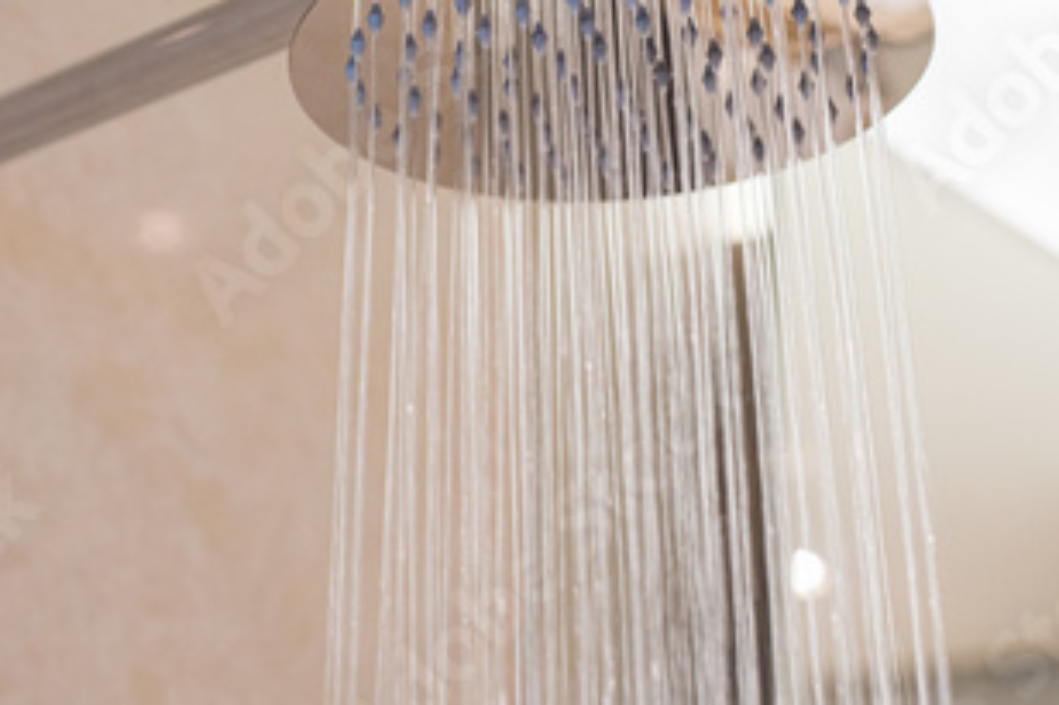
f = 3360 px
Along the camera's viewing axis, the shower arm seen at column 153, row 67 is 121.7 cm out.
